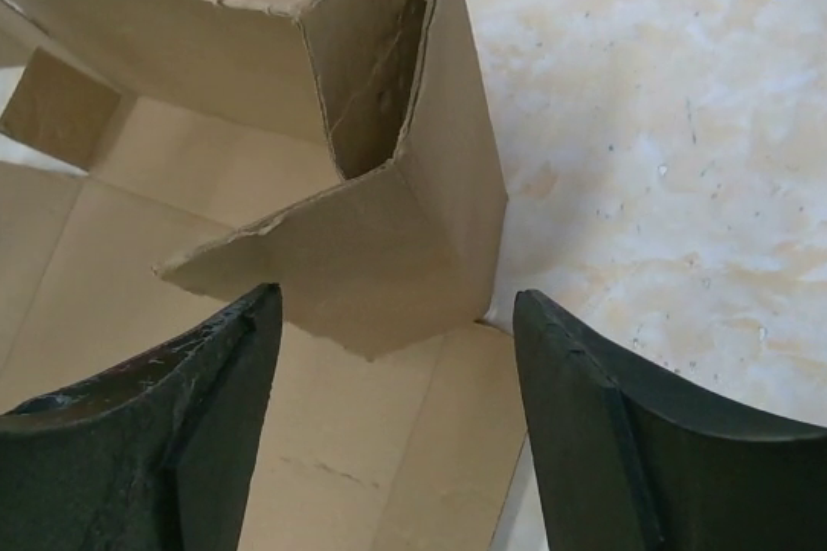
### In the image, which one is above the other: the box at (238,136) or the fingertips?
the box at (238,136)

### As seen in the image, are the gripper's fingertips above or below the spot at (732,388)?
above

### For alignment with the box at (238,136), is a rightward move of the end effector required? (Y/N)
N

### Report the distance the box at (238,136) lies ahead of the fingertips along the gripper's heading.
7.3 in

